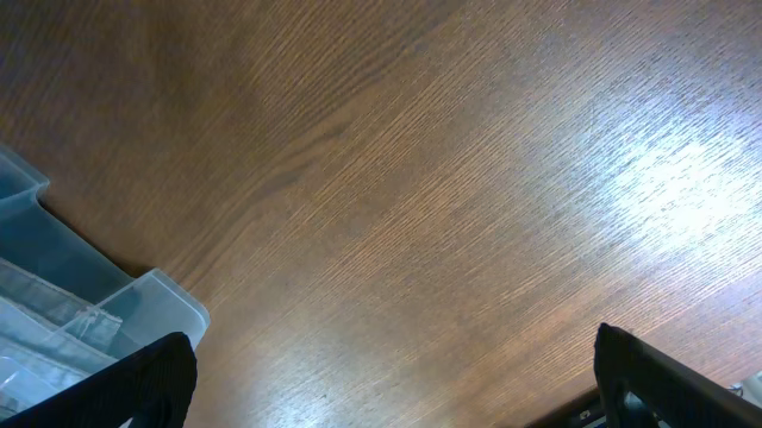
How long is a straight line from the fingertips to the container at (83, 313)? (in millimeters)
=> Approximately 274 mm.
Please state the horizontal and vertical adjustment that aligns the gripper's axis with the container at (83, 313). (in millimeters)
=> Left 209 mm; down 106 mm.
